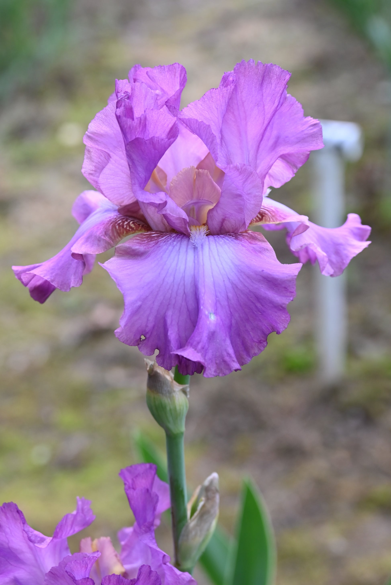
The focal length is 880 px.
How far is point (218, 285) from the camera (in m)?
0.344
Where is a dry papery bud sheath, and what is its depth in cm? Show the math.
Location: (199, 522)
Endpoints: (185, 570), (214, 474)
Size in pixels = √((214 − 185)² + (570 − 474)²) = 100 px
Physical size ≈ 4.5 cm
Depth = focal length × physical size ÷ size in pixels = 880 × 4.5 ÷ 100 = 39.6 cm
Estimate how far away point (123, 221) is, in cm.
38.4
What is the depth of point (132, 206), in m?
0.385
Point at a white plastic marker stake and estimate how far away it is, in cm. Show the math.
Location: (332, 216)
Endpoints: (329, 384), (336, 122)
Size in pixels = √((336 − 329)² + (384 − 122)²) = 262 px
Physical size ≈ 27.4 cm
Depth = focal length × physical size ÷ size in pixels = 880 × 27.4 ÷ 262 = 92.0 cm
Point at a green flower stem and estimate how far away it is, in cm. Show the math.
Location: (178, 478)
Endpoints: (176, 367), (179, 569)
Size in pixels = √((179 − 176)² + (569 − 367)²) = 202 px
Physical size ≈ 8.8 cm
Depth = focal length × physical size ÷ size in pixels = 880 × 8.8 ÷ 202 = 38.3 cm
